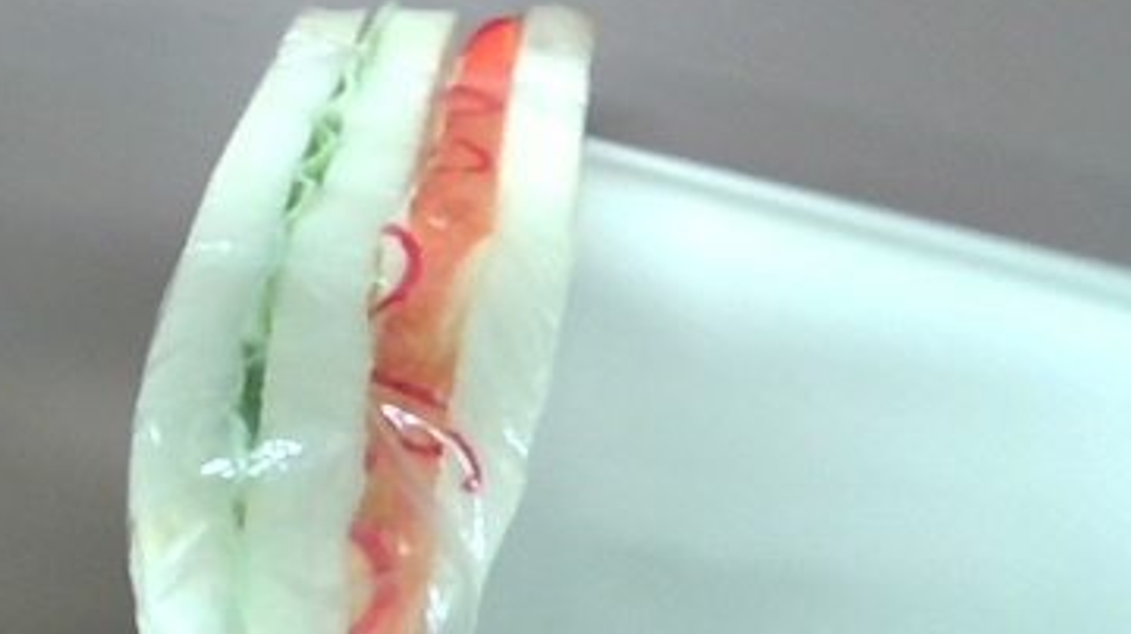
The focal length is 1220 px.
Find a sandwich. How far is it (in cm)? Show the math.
Location: (356, 484)
Edge pixels: (134, 441), (507, 528)
Apparent size = √((507 - 134)² + (528 - 441)²) = 383 px
True size ≈ 4.1 cm
Distance = focal length · true size / apparent size = 1220 · 4.1 / 383 = 13.1 cm
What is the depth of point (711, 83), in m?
0.266
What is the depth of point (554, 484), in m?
0.274
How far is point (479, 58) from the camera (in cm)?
15.8
